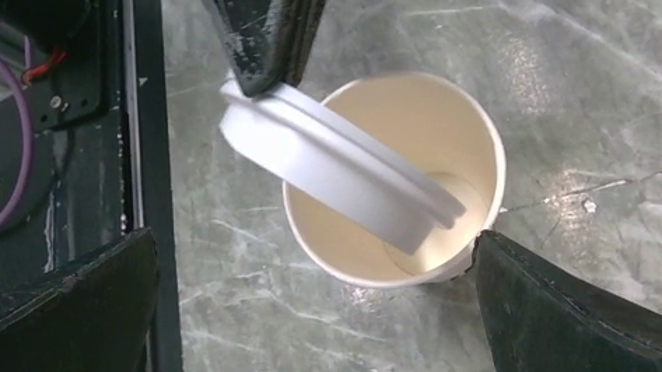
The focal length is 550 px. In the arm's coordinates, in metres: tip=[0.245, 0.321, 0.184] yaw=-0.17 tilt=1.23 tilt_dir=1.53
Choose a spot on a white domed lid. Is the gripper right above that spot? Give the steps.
White domed lid: at (339, 169)
Where the gripper would land: (433, 305)
Error right in the picture ≈ 0.010 m (as if seen from straight overhead; perspective puts the point's pixel left of the landing spot)
Error up in the picture ≈ 0.018 m
Picture right, in the arm's axes = (cos(yaw), sin(yaw)) = (cos(-0.17), sin(-0.17)) = (0.986, -0.169)
Picture up, in the arm's axes = (-sin(yaw), cos(yaw)) = (0.169, 0.986)
Move = error right × picture right + error up × picture up = 0.010 × (0.986, -0.169) + 0.018 × (0.169, 0.986) = (0.013, 0.016) m
Goal = tip + move = (0.245, 0.321) + (0.013, 0.016) = (0.258, 0.337) m
Distance to move = √(0.013² + 0.016²) = 0.021 m
Lined up (within 0.02 m)? 0.021 ≥ 0.02, so no
